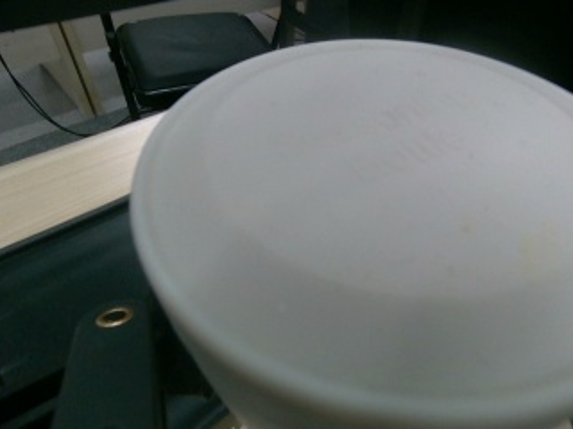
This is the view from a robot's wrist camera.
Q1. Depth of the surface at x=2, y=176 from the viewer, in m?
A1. Somewhere near 0.385 m.

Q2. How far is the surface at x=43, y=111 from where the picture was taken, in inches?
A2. It's roughly 59.0 in from the lens.

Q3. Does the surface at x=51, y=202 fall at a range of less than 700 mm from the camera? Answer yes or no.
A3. yes

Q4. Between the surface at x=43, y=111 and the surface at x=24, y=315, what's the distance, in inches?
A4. Close to 58.1 in.

